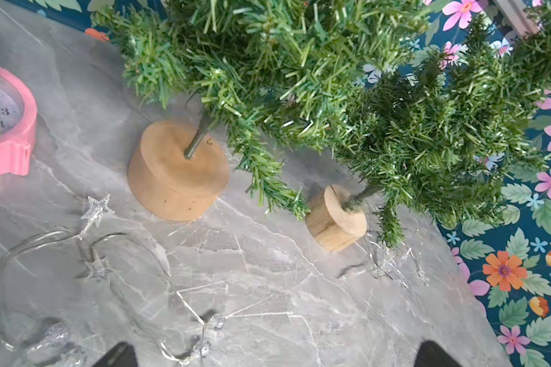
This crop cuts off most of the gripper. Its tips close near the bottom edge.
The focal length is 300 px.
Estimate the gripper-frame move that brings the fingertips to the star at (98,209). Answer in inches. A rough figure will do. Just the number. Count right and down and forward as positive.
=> [-7, 3, 8]
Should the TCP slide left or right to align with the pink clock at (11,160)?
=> left
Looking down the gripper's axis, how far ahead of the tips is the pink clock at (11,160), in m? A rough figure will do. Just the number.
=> 0.19
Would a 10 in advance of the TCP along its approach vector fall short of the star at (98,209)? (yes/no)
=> no
